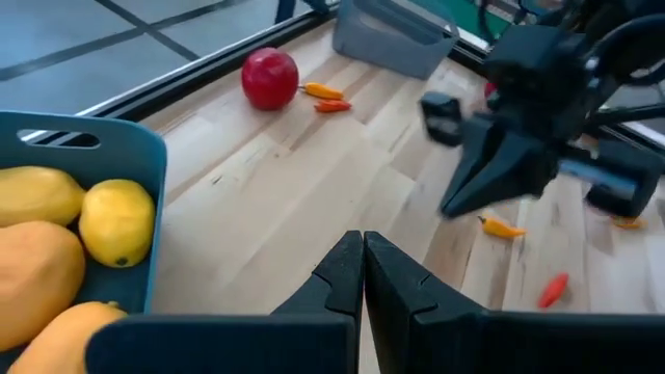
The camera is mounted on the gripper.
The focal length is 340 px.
Prompt: Taking depth into account, what's the distance between the spot at (160, 21) and the spot at (52, 355) in centimetres? Format: JSON
Response: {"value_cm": 231.2}

Prompt: How much distance separates the camera from the spot at (330, 223) in centimetres? Format: JSON
Response: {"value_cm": 33.2}

Prompt: Say whether the spot at (18, 117) is located less than 10 cm from the camera that shot this. Format: JSON
Response: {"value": false}

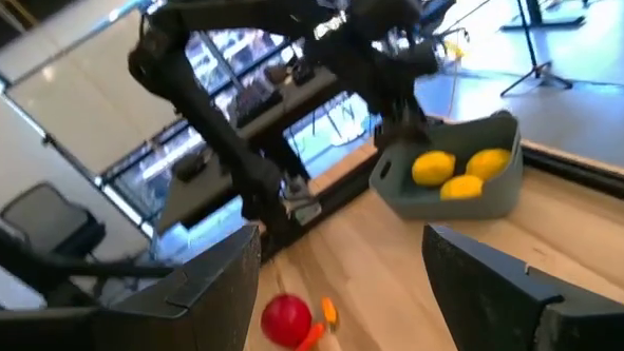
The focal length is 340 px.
Prompt: Taking depth into account, what's the distance between the spot at (155, 129) and the spot at (82, 169) in centimetres? Format: JSON
Response: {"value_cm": 70.0}

Prompt: How much distance separates the camera from the spot at (82, 169) in centimetres? Format: JSON
Response: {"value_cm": 296.0}

Prompt: Say whether the spot at (404, 109) is located less than 30 cm from the camera that shot this. Format: JSON
Response: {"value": false}

